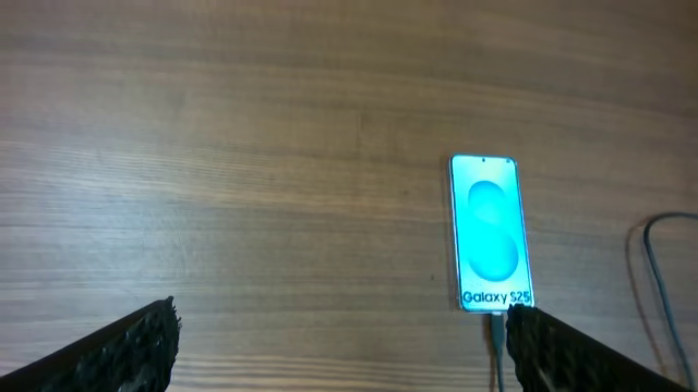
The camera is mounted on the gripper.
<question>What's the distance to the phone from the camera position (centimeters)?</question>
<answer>32.0 cm</answer>
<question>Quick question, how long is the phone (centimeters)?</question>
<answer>14.6 cm</answer>
